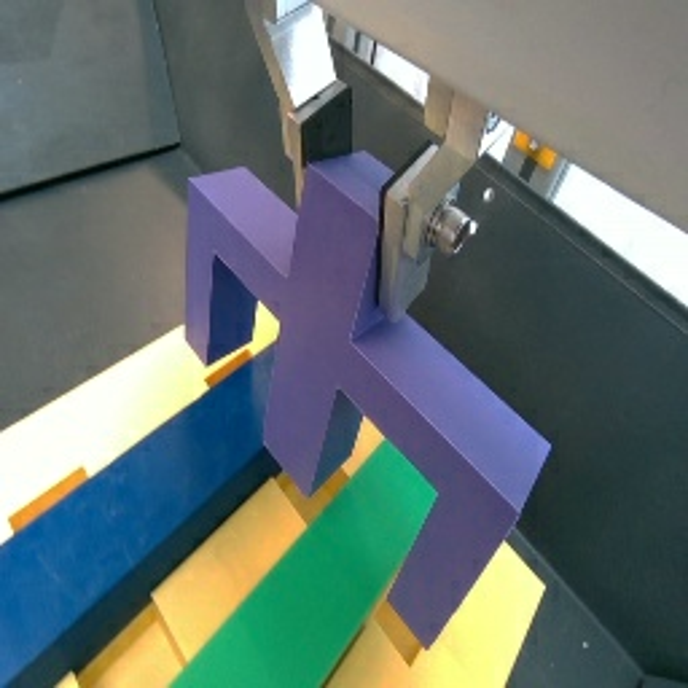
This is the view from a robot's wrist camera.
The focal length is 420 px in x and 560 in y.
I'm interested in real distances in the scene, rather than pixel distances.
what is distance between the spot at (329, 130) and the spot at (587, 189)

About 27.3 cm.

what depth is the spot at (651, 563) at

About 25.3 cm.

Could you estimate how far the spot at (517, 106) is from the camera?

About 7.2 cm.

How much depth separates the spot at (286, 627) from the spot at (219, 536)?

About 3.9 cm.

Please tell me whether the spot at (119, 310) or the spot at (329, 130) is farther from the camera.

The spot at (119, 310).

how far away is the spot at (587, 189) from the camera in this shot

About 32.0 cm.

